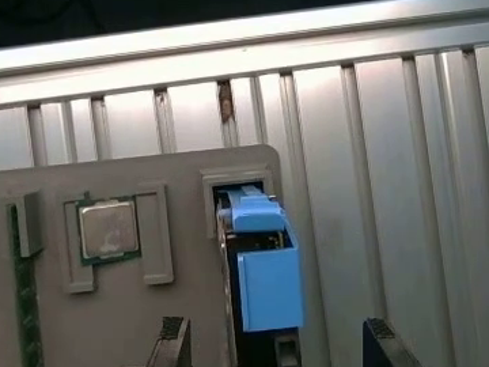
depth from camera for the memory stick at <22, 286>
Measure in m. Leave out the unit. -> 0.306
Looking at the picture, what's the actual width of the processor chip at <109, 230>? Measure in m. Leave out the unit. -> 0.032
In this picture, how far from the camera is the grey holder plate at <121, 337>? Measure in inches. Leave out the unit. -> 12.8
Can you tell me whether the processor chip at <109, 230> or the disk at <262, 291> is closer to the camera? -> disk
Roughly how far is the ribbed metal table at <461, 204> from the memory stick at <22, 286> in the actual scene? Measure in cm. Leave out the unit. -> 27.3
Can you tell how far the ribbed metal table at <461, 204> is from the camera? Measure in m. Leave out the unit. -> 0.345
